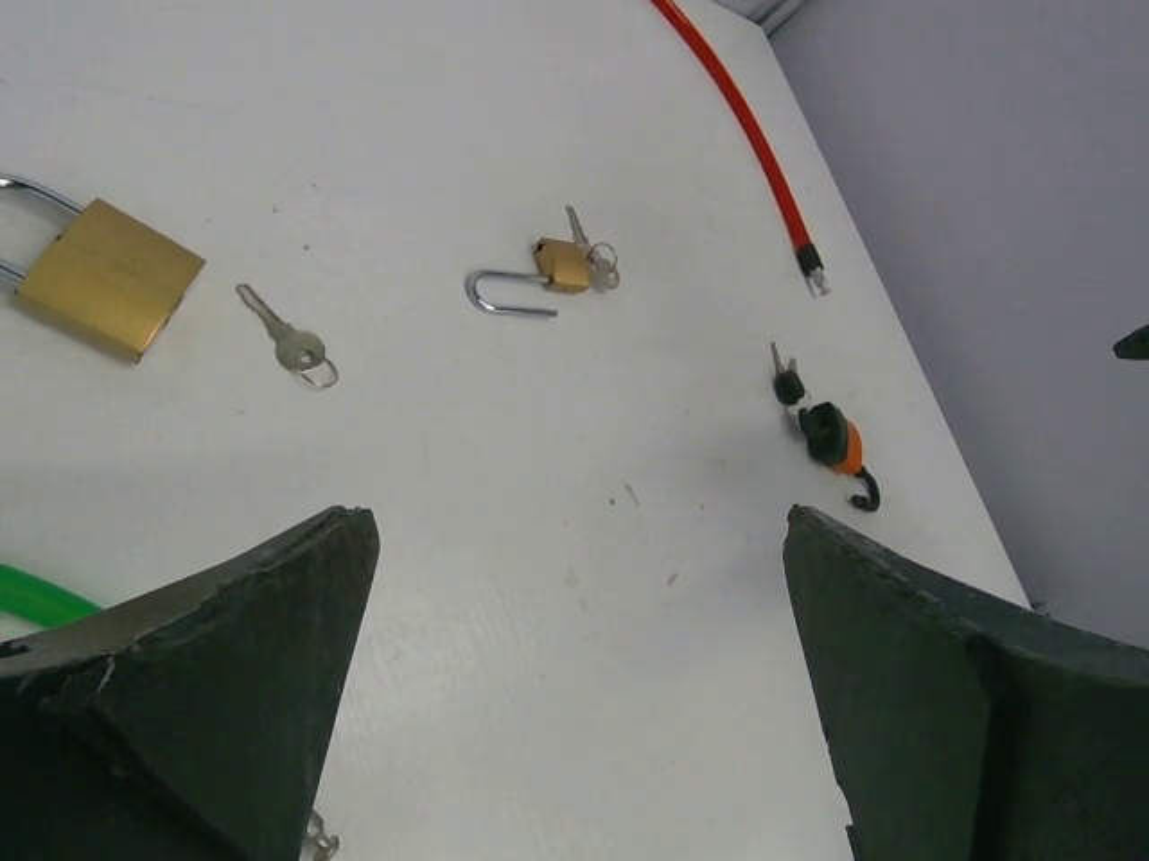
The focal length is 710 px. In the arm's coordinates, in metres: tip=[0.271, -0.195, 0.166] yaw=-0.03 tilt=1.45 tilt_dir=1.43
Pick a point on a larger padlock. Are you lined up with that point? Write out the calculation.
Larger padlock: at (106, 273)
Spot straight below the gripper: (314, 650)
Error right in the image ≈ -0.101 m
Error up in the image ≈ 0.104 m
Image right, in the arm's axes = (cos(yaw), sin(yaw)) = (cos(-0.03), sin(-0.03)) = (1.000, -0.030)
Image up, in the arm's axes = (-sin(yaw), cos(yaw)) = (0.030, 1.000)
Move = error right × image right + error up × image up = -0.101 × (1.000, -0.030) + 0.104 × (0.030, 1.000) = (-0.098, 0.107) m
Goal = tip + move = (0.271, -0.195) + (-0.098, 0.107) = (0.173, -0.088) m
Length of the move = √((-0.098)² + 0.107²) = 0.145 m
Lined up (within 0.02 m)? 0.145 ≥ 0.02, so no
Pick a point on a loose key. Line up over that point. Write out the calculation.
Loose key: at (288, 332)
Spot straight below the gripper: (314, 650)
Error right in the image ≈ -0.038 m
Error up in the image ≈ 0.121 m
Image right, in the arm's axes = (cos(yaw), sin(yaw)) = (cos(-0.03), sin(-0.03)) = (1.000, -0.030)
Image up, in the arm's axes = (-sin(yaw), cos(yaw)) = (0.030, 1.000)
Move = error right × image right + error up × image up = -0.038 × (1.000, -0.030) + 0.121 × (0.030, 1.000) = (-0.034, 0.122) m
Goal = tip + move = (0.271, -0.195) + (-0.034, 0.122) = (0.237, -0.073) m
Length of the move = √((-0.034)² + 0.122²) = 0.127 m
Already lined up (within 0.02 m)? 0.127 ≥ 0.02, so no
